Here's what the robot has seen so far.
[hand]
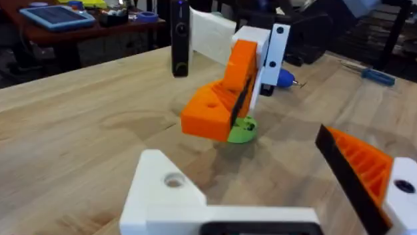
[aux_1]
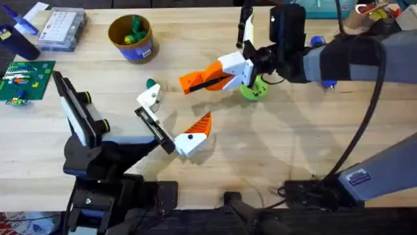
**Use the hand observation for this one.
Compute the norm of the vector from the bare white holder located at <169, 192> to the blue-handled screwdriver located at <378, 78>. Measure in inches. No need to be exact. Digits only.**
33

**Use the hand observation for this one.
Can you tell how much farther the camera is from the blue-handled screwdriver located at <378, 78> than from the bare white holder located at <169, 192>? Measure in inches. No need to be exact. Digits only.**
25

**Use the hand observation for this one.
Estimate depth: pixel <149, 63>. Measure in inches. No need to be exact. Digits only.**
25

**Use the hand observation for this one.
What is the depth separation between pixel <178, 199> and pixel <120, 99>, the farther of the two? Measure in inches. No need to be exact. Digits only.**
16

